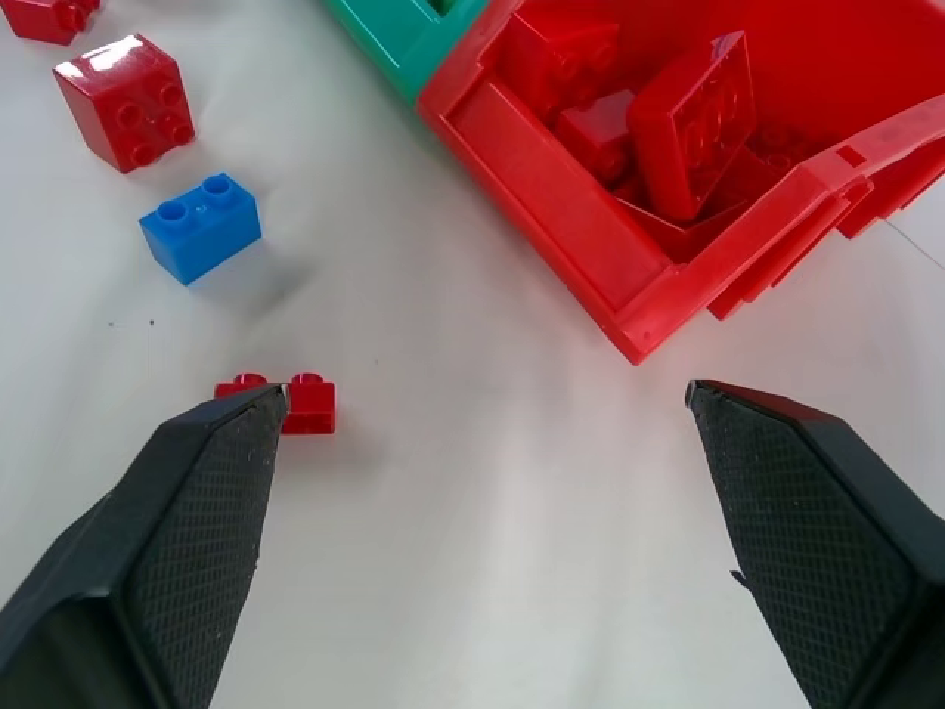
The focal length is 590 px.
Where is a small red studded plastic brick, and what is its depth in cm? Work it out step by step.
Location: (123, 89)
Opposite edges: (78, 126), (181, 78)
Size in pixels = sqrt((181 - 78)^2 + (126 - 78)^2) = 114 px
Physical size ≈ 3.9 cm
Depth = focal length * physical size / size in pixels = 590 * 3.9 / 114 = 20.2 cm
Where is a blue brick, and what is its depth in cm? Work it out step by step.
Location: (201, 228)
Opposite edges: (154, 257), (251, 195)
Size in pixels = sqrt((251 - 154)^2 + (257 - 195)^2) = 115 px
Physical size ≈ 3.8 cm
Depth = focal length * physical size / size in pixels = 590 * 3.8 / 115 = 19.5 cm
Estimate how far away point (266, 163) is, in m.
0.231
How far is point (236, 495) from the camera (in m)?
0.079
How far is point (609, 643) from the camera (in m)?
0.160
